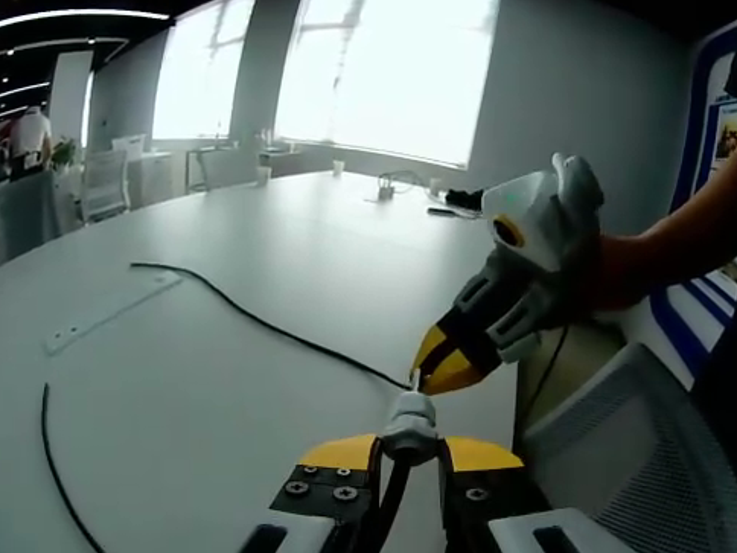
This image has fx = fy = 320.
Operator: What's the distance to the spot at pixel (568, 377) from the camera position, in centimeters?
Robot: about 157.5 cm
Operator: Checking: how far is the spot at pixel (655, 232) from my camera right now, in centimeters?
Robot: about 20.0 cm
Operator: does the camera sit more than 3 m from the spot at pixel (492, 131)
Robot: no
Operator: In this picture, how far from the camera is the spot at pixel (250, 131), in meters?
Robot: about 3.080 m
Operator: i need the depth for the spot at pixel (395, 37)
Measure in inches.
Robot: about 86.4 in
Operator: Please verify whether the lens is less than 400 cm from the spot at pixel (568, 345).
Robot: yes
